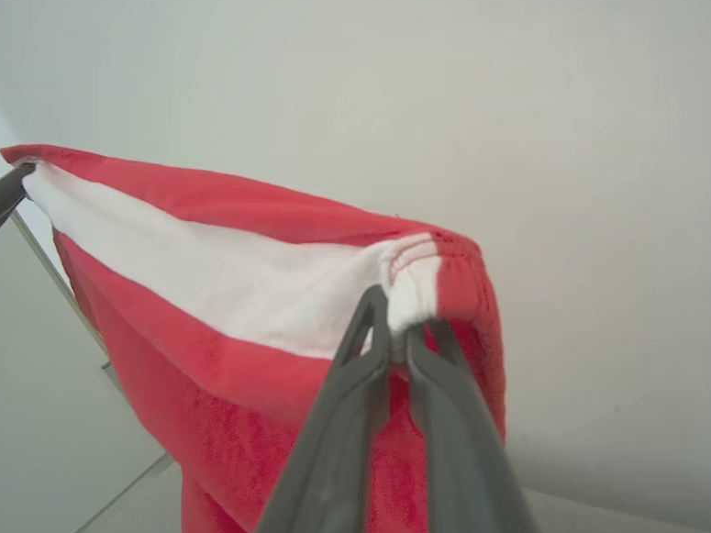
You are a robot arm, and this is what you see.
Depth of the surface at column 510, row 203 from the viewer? ~42.4 centimetres.
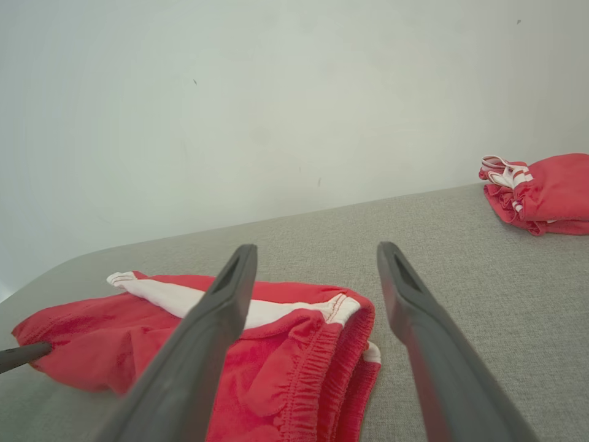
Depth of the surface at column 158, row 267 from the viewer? ~43.4 centimetres.
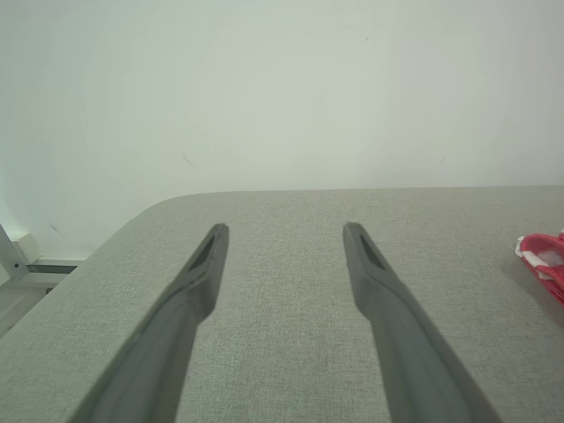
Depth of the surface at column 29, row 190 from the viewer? ~82.2 centimetres.
